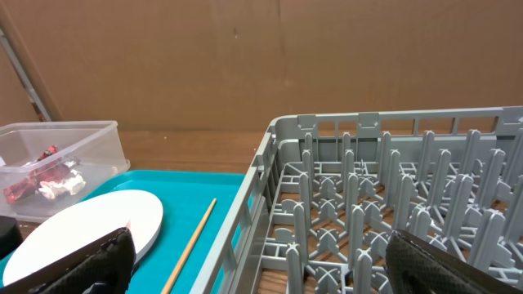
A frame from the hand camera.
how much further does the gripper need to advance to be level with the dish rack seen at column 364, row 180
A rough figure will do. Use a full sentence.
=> The forward offset of the dish rack seen at column 364, row 180 from the gripper's fingertips along the approach axis is 24 cm.
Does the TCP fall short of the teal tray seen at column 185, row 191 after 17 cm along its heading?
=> yep
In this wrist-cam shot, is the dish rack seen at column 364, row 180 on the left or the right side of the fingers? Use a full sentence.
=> To line up with the dish rack seen at column 364, row 180, the gripper must shift right.
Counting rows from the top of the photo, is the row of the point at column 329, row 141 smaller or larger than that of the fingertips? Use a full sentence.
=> The row number is smaller for the point at column 329, row 141.
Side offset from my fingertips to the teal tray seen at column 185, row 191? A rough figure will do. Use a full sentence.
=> Taken left-right from the claw, the teal tray seen at column 185, row 191 is located 13 cm to the left.
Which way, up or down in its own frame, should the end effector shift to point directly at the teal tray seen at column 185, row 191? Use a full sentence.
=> In the tool frame, pointing straight at the teal tray seen at column 185, row 191 requires the gripper to move down.
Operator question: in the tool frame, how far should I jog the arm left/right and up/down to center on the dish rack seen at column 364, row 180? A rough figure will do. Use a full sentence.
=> To line the gripper up with the dish rack seen at column 364, row 180 in its own frame, it should move 14 cm to the right and 12 cm down.
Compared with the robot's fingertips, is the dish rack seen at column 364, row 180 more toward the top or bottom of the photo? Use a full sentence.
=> The dish rack seen at column 364, row 180 is closer to the top edge than the robot's fingertips.
